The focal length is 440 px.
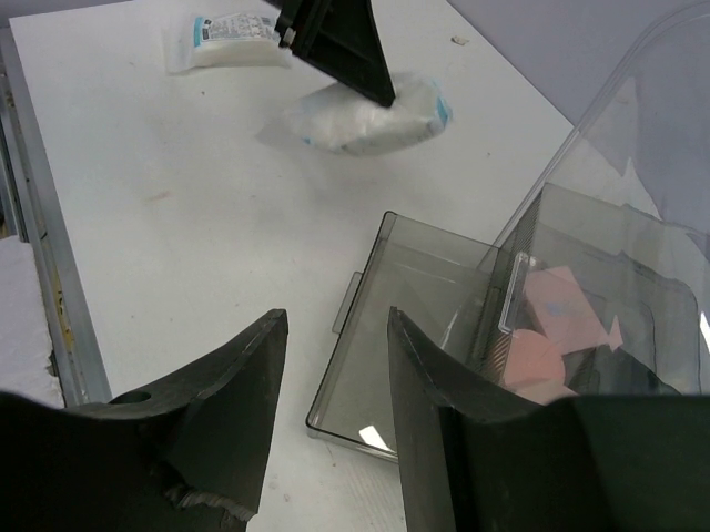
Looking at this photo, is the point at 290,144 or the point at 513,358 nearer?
the point at 513,358

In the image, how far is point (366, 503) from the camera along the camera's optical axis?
372 millimetres

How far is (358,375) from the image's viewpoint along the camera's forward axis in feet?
1.406

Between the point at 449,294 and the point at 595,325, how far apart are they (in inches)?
6.65

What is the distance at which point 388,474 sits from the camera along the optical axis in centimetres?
38.6

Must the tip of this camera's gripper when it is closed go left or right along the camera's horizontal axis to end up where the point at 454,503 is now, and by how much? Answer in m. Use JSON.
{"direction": "right", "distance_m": 0.021}

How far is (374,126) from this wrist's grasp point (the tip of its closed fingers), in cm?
24.8

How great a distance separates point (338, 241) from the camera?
0.505 m

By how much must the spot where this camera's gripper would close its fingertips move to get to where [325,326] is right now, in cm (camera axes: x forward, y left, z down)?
(30.1, 2.5, 3.9)

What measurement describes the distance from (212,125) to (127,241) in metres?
0.199

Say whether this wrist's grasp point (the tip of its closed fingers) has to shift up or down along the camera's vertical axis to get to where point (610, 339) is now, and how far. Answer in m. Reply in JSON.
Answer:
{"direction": "down", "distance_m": 0.036}

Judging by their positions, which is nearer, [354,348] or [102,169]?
[354,348]

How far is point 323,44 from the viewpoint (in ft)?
1.045

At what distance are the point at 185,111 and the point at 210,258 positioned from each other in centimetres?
24.0

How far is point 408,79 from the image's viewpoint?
349 mm

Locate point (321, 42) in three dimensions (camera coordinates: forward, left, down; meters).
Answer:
(0.317, 0.025, -0.169)

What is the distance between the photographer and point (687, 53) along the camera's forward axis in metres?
0.251

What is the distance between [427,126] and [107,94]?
1.537 ft

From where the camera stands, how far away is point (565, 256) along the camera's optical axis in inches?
13.88

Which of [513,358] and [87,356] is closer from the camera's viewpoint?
[513,358]

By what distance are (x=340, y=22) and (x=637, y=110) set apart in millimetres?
213

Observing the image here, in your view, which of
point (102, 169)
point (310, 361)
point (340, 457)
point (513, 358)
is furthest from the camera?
point (102, 169)

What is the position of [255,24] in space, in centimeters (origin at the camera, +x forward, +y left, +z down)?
(62.7, 14.5, -36.1)

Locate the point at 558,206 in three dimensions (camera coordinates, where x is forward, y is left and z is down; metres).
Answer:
(0.358, -0.168, -0.055)

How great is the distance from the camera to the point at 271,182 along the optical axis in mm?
538

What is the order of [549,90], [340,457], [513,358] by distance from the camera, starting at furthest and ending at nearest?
[549,90] > [340,457] > [513,358]

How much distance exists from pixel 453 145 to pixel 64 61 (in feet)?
1.832
